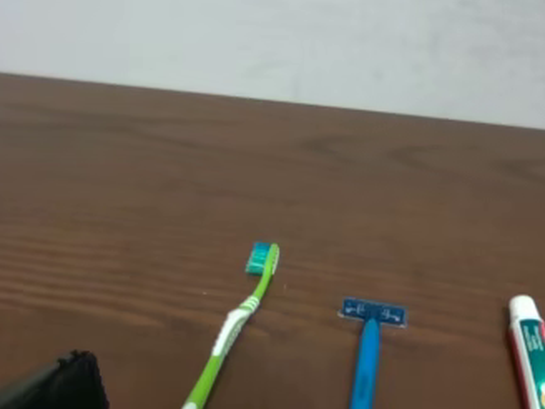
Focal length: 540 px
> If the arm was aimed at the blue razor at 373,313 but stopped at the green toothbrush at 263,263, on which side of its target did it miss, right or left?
Left.
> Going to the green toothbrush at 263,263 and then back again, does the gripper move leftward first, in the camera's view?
Yes.
